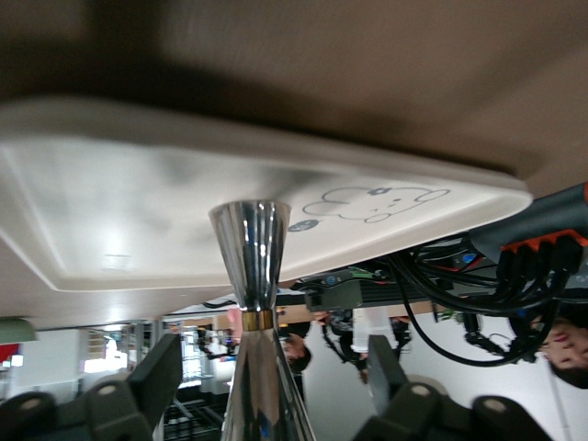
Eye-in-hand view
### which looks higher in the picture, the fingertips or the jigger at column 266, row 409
The fingertips.

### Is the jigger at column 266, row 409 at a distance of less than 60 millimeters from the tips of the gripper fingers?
Yes.

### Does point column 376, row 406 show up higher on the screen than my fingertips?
No.

